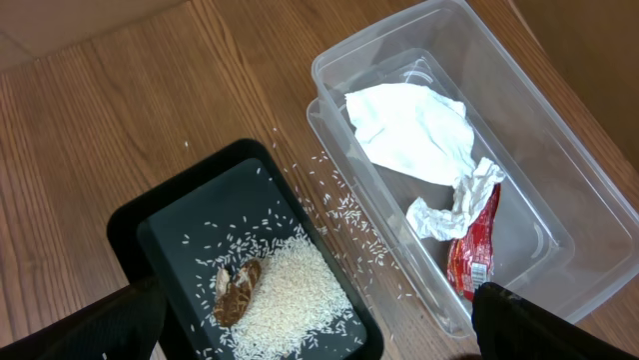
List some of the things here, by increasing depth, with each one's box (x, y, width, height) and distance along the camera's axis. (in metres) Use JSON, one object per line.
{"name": "red wrapper", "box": [447, 184, 53, 117], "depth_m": 0.359}
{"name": "clear plastic container", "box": [308, 0, 331, 336], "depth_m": 0.381}
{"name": "black tray", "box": [107, 140, 276, 219], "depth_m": 0.386}
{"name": "white crumpled tissue", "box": [345, 83, 160, 158], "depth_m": 0.391}

